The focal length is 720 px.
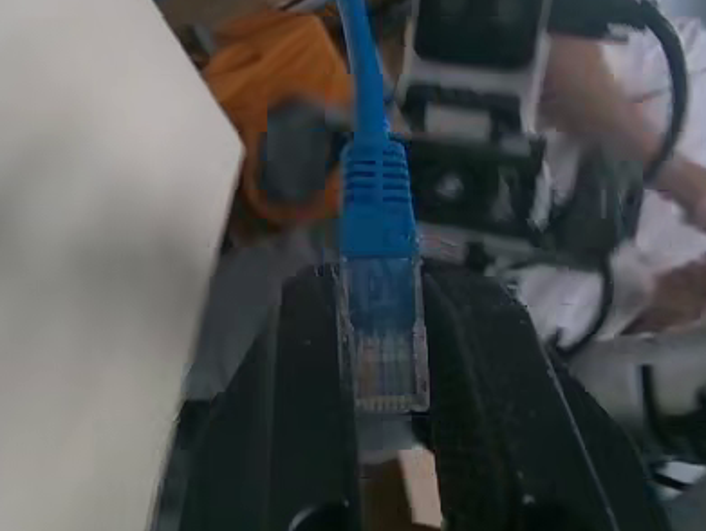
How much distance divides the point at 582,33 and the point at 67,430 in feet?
0.739

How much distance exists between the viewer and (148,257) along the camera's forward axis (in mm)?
381

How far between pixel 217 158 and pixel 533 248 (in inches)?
15.91

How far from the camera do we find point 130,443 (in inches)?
11.46

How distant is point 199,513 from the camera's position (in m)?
0.061

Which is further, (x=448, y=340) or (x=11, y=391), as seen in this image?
(x=11, y=391)

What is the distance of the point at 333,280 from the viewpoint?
0.089 meters

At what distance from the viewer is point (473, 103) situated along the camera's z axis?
0.224m

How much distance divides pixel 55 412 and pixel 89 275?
80 millimetres

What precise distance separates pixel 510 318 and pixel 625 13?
0.562 ft

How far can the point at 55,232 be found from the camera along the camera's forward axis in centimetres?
30.8

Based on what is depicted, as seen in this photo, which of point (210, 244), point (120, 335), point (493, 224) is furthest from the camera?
point (210, 244)

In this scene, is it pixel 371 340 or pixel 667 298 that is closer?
pixel 371 340

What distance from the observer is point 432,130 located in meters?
0.221

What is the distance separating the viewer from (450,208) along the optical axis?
0.224m

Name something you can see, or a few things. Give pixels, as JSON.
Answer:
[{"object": "clear plug", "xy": [380, 338]}]

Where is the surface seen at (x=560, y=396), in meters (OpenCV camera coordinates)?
(0.020, 0.013, 0.071)

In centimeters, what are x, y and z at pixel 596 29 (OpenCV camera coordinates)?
(7.6, -7.4, 22.1)
